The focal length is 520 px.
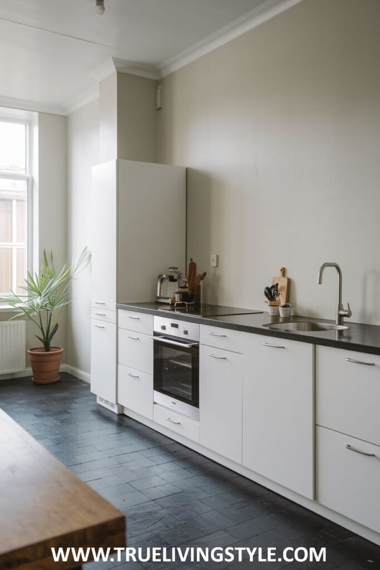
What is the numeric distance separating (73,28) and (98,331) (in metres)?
2.35

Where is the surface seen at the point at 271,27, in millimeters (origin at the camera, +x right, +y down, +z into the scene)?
(534, -1693, 3420)

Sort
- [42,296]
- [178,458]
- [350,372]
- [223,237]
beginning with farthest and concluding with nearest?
1. [42,296]
2. [223,237]
3. [178,458]
4. [350,372]

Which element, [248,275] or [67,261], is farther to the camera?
[67,261]

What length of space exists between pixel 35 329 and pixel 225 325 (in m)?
3.40

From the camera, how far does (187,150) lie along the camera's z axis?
4312 mm

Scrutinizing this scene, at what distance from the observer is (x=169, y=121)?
14.9 ft

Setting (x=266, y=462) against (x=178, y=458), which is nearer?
(x=266, y=462)

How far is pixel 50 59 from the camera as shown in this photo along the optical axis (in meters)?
4.40

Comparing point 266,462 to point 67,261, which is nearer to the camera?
point 266,462

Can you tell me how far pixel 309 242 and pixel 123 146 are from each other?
212 centimetres

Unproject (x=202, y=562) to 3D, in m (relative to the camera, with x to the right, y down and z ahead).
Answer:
(0.05, 1.12, 2.10)

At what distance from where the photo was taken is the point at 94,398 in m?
4.72

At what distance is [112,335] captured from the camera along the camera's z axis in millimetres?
4191

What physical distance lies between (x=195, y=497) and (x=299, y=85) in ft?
8.08

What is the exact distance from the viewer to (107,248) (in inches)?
164

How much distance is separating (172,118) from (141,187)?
818mm

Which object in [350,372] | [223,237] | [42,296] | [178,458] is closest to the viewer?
[350,372]

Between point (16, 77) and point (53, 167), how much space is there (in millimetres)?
1155

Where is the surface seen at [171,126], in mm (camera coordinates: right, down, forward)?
(-165, -1383, 4527)

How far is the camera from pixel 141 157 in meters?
4.62

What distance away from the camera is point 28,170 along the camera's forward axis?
5867 mm

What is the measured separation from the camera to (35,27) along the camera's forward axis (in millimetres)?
3777
